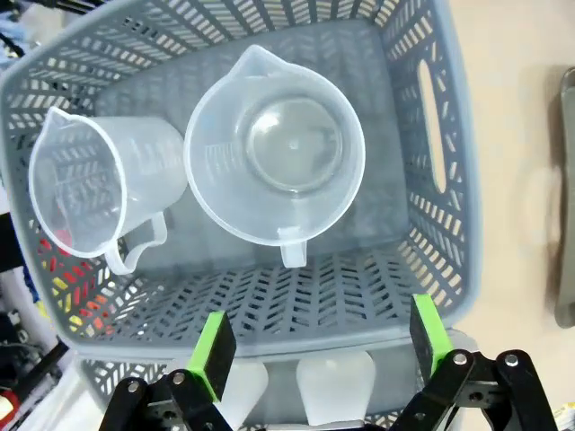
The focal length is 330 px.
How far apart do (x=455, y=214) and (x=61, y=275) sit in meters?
0.29

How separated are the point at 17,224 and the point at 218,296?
173 millimetres

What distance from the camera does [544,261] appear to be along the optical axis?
0.28m

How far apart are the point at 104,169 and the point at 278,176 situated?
0.16 m

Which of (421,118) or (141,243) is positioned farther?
(141,243)

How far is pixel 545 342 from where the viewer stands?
30.5cm

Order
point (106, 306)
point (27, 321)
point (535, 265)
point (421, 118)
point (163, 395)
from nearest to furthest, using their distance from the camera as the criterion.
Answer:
point (163, 395), point (421, 118), point (106, 306), point (535, 265), point (27, 321)

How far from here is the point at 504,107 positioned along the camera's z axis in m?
0.24

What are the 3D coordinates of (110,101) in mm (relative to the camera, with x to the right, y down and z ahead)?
(-177, -118, 273)

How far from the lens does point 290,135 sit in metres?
0.27

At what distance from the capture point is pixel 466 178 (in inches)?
5.88

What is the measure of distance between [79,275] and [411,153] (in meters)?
0.30

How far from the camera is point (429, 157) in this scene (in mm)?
200

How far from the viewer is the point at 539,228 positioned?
26.9 centimetres

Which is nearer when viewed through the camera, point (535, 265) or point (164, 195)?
point (164, 195)

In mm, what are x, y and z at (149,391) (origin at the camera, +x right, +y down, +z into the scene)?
(-47, 57, 92)

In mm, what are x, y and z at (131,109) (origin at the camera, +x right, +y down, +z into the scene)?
(-151, -106, 274)

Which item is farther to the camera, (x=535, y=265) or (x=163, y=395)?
(x=535, y=265)

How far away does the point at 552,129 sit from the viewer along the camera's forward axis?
0.789ft

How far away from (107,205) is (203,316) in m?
0.13

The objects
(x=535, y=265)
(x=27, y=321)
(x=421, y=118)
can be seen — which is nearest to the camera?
(x=421, y=118)

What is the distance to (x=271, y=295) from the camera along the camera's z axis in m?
0.24

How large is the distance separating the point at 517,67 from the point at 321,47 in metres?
0.19
